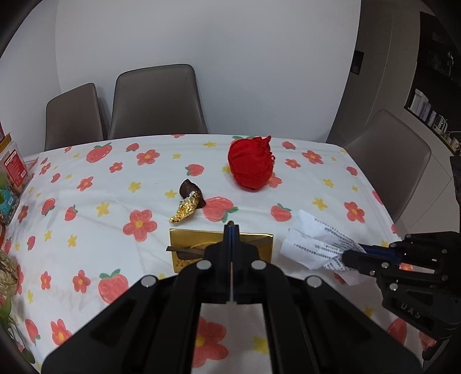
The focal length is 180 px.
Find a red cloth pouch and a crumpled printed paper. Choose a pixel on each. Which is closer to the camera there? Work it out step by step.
Red cloth pouch: at (251, 165), depth: about 25.6 cm
Crumpled printed paper: at (314, 244), depth: about 14.1 cm
Depths: 14.1 < 25.6
Closer to the camera: crumpled printed paper
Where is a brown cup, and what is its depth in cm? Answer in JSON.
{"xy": [188, 186], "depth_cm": 27.0}
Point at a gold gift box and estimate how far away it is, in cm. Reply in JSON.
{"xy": [196, 240], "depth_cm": 14.9}
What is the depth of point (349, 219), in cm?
27.0
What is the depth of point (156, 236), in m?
0.227
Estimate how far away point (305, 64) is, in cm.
70.2
